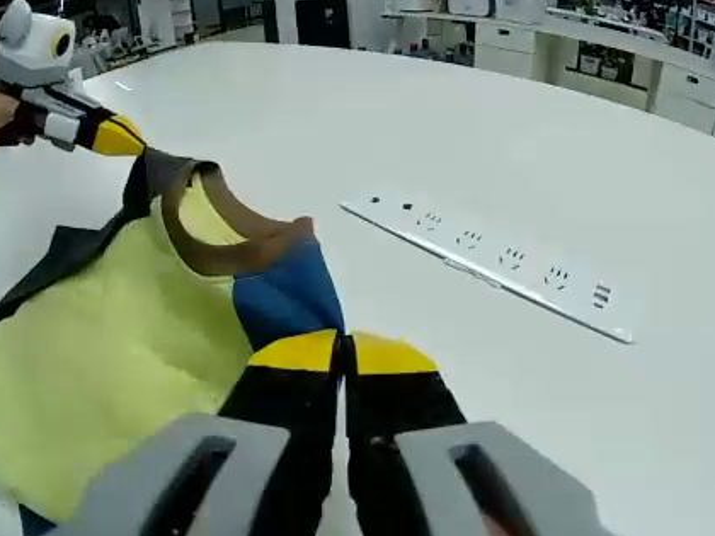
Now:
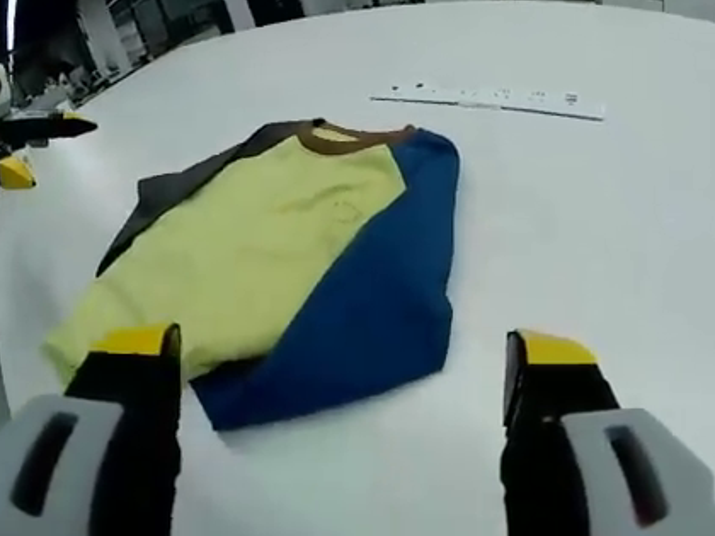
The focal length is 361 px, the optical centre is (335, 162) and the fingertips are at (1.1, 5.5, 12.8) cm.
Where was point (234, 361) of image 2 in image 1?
[38, 515]
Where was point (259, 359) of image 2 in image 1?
[54, 525]
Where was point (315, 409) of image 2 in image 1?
out of view
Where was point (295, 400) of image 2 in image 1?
out of view
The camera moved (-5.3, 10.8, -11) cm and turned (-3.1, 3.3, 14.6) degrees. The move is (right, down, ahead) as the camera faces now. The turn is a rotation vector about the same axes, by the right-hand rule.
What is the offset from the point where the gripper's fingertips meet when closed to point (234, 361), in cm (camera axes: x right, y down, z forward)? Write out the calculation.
Match in image 1: (38, 515)
Lens distortion: too large to triangulate
Estimated depth ≈ 18.5 cm
Right of the camera ≈ -6.0 cm
Down from the camera ≈ 11.9 cm
From the fingertips = (right, down, depth) − fingertips = (-6.0, 11.9, 18.5) − (1.1, 5.5, 12.8) = (-7.1, 6.4, 5.7) cm
Would the fingertips close on that exact spot? no
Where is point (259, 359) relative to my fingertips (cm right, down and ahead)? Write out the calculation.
Match in image 1: (54, 525)
Lens distortion: too large to triangulate
Estimated depth ≈ 18.4 cm
Right of the camera ≈ -4.4 cm
Down from the camera ≈ 11.5 cm
From the fingertips = (right, down, depth) − fingertips = (-4.4, 11.5, 18.4) − (1.1, 5.5, 12.8) = (-5.5, 6.0, 5.6) cm
Would the fingertips close on that exact spot? no
